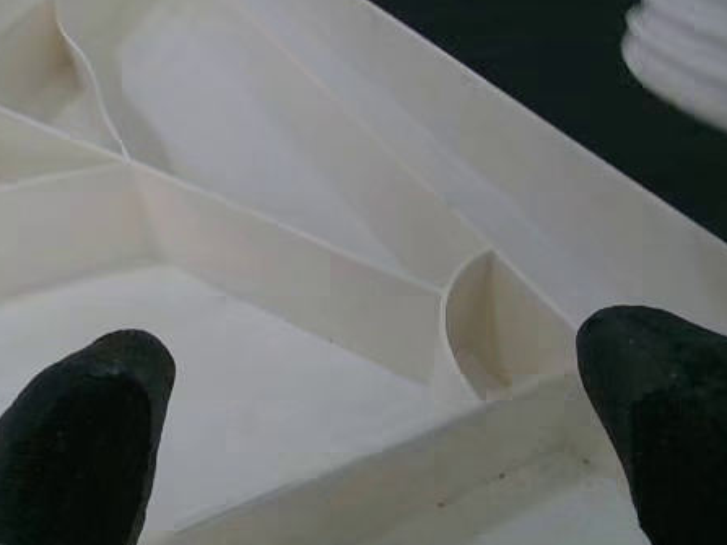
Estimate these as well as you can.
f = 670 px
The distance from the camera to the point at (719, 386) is 7 centimeters.
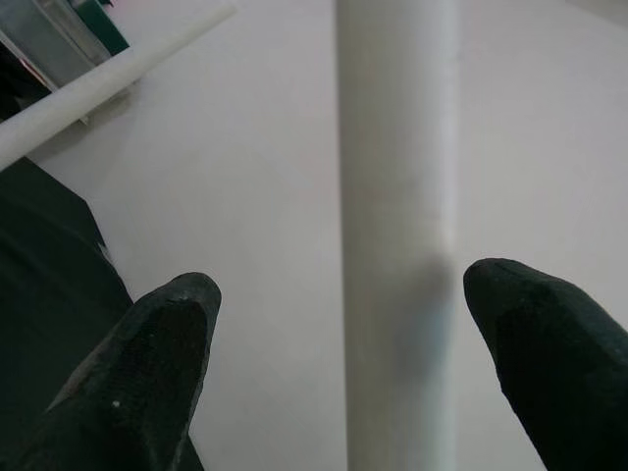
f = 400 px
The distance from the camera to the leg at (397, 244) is 10 centimeters.
